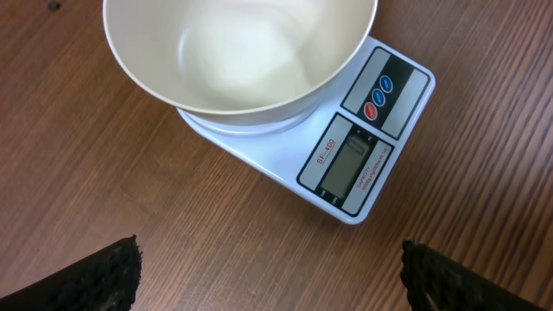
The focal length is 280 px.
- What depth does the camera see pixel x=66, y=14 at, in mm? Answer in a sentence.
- The range from the camera to pixel x=66, y=14 is 300 millimetres.
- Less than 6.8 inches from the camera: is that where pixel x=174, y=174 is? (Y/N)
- N
